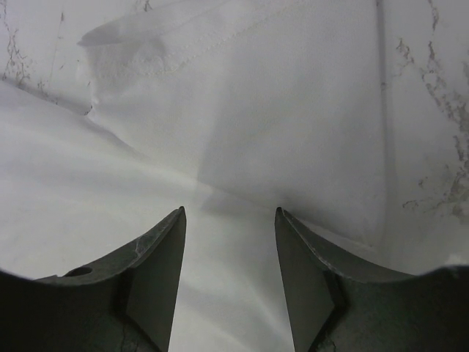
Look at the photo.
<question>gripper pushed 2 cm where it points... still short of the shirt near (242,110)? Write 1 for yes and 0 for no.</question>
<answer>1</answer>
<question>Gripper aimed at the shirt near (242,110), within 2 cm? Write 1 for yes and 0 for no.</question>
<answer>0</answer>
